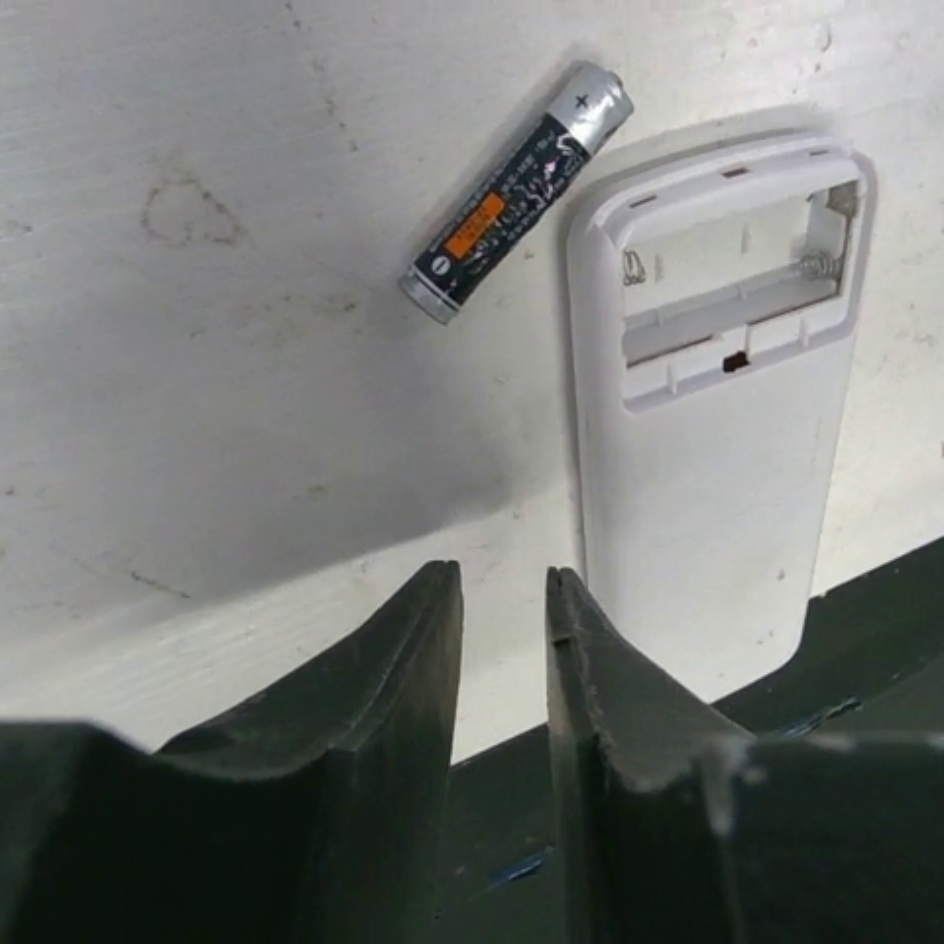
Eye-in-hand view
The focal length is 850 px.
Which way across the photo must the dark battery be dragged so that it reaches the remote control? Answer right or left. Right
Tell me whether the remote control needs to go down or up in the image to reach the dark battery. Up
